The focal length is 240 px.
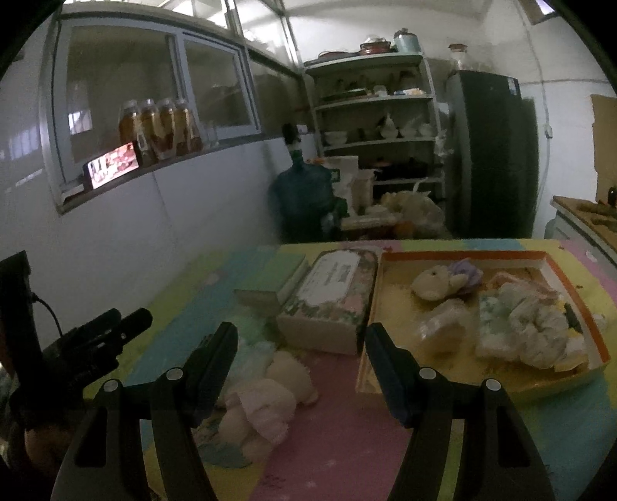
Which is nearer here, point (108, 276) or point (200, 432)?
point (200, 432)

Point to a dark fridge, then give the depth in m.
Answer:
[494,154], 1.187 m

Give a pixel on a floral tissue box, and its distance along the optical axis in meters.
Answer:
(332, 299), 0.236 meters

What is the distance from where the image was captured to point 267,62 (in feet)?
3.857

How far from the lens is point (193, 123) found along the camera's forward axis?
56.0cm

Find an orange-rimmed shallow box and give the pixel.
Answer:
[540,259]

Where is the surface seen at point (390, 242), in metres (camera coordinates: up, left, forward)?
(0.041, -0.169, 0.440)

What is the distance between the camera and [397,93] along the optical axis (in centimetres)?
145.3

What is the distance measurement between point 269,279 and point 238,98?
42.94 inches

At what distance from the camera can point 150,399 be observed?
56 millimetres

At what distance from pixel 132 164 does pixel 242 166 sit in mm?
477

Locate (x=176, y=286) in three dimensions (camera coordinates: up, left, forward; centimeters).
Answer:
(-5.2, 28.6, 47.7)

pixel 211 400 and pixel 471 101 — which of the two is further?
pixel 471 101

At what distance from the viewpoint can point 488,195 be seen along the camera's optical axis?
136.1 cm

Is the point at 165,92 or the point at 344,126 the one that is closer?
the point at 165,92

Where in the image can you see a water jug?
(305,200)

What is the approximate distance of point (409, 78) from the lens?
143.1 centimetres

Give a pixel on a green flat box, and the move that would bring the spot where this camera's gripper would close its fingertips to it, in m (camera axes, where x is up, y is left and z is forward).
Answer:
(270, 278), offset (0.018, 0.041, 0.156)

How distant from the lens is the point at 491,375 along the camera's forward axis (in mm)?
156

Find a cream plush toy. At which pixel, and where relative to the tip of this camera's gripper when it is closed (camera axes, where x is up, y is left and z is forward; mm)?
(436, 284), offset (11, -155, 119)

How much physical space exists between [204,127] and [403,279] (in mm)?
705

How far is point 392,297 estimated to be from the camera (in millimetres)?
298

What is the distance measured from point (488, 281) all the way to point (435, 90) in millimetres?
2114
